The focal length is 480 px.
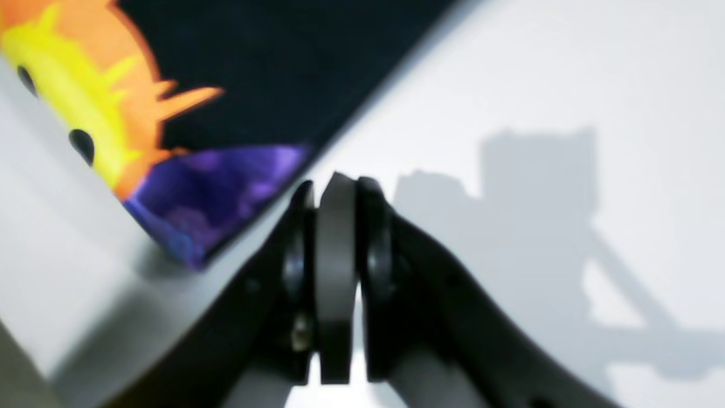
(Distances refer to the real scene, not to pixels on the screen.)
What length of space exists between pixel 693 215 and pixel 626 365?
6.5cm

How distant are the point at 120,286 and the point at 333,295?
16.6 centimetres

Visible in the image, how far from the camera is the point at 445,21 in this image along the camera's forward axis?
0.21m

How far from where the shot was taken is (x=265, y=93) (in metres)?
0.21

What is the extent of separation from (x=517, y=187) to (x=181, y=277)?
0.15 m

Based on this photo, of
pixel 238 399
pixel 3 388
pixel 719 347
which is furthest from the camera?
pixel 3 388

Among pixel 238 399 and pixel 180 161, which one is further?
pixel 180 161

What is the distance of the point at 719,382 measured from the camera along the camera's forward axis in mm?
185

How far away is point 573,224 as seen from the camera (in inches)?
7.74

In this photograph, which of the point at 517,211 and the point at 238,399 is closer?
the point at 238,399

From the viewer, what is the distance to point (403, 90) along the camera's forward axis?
21.2 centimetres

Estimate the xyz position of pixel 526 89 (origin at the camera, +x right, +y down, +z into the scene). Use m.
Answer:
(0.069, -0.048, 0.205)

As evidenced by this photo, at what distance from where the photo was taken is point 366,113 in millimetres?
213

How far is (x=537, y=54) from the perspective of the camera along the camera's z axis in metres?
0.21

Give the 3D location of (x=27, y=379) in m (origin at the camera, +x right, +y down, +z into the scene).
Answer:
(-0.668, 0.350, 0.918)

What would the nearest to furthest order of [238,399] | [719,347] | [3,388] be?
[238,399]
[719,347]
[3,388]

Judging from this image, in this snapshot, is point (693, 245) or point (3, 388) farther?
point (3, 388)

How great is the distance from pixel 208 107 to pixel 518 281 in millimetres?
151

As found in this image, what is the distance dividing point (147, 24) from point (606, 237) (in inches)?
8.64

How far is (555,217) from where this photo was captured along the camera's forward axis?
198 mm

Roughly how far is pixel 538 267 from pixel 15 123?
0.837 ft

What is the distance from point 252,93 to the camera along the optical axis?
8.26 inches

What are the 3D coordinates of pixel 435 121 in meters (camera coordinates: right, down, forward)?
(0.031, -0.035, 0.208)
